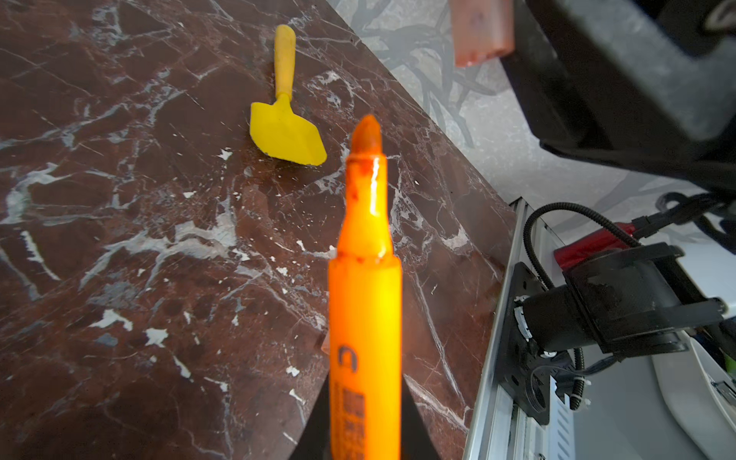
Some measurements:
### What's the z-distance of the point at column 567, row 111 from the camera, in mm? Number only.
86

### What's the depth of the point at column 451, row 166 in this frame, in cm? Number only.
45.9

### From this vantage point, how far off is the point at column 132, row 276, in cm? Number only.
15.3

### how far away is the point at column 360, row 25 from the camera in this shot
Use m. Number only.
0.577

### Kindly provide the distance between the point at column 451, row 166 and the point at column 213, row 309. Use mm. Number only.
414

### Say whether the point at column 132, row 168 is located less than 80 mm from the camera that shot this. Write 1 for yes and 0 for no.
0

